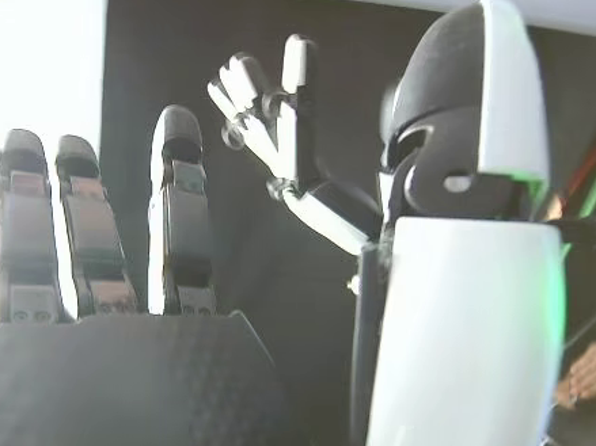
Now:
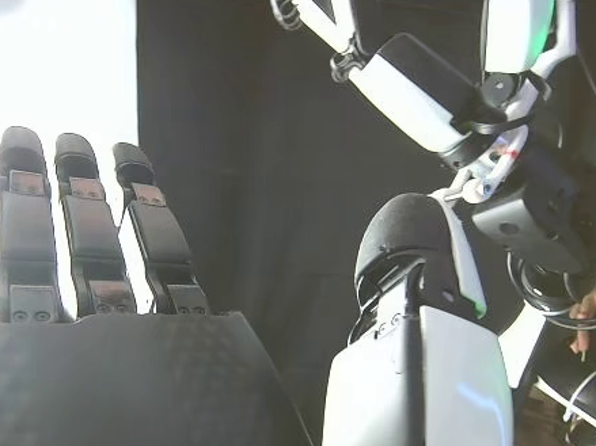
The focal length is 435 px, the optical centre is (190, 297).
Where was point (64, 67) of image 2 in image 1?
[38, 30]
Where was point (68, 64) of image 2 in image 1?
[43, 27]
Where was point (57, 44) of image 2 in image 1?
[34, 4]
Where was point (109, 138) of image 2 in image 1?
[77, 112]
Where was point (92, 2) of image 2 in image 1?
out of view
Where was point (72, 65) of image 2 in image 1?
[47, 30]
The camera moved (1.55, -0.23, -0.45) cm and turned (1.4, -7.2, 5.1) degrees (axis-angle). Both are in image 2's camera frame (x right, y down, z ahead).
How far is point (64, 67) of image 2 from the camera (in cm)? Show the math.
Match in image 1: (38, 30)
Lens distortion: too large to triangulate
Depth ≈ 56.3 cm
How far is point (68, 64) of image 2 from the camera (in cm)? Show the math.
Match in image 1: (43, 27)
Lens distortion: too large to triangulate
Depth ≈ 56.8 cm
